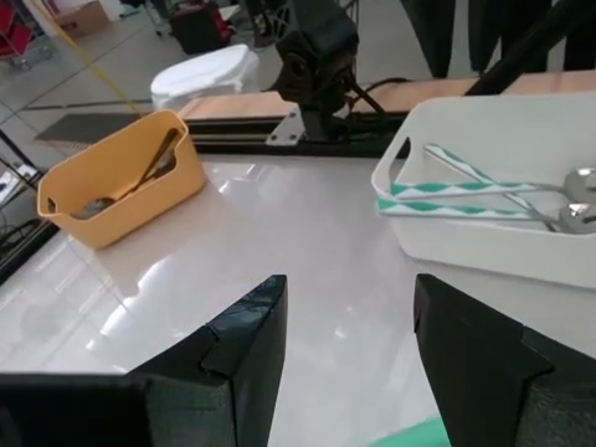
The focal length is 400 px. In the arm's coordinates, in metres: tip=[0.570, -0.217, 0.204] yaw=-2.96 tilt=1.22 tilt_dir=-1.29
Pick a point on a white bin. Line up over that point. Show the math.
White bin: at (530, 253)
Where the gripper would land: below the picture
Offset right in the picture ≈ 0.113 m
Offset up in the picture ≈ 0.134 m
Picture right, in the arm's axes = (cos(yaw), sin(yaw)) = (cos(-2.96), sin(-2.96)) = (-0.984, -0.181)
Picture up, in the arm's axes = (-sin(yaw), cos(yaw)) = (0.181, -0.984)
Move = offset right × picture right + offset up × picture up = 0.113 × (-0.984, -0.181) + 0.134 × (0.181, -0.984) = (-0.087, -0.152) m
Goal = tip + move = (0.570, -0.217) + (-0.087, -0.152) = (0.483, -0.369) m
Distance to move = √((-0.087)² + (-0.152)²) = 0.175 m
Lined up to begin with (within 0.02 m)? 0.175 ≥ 0.02, so no
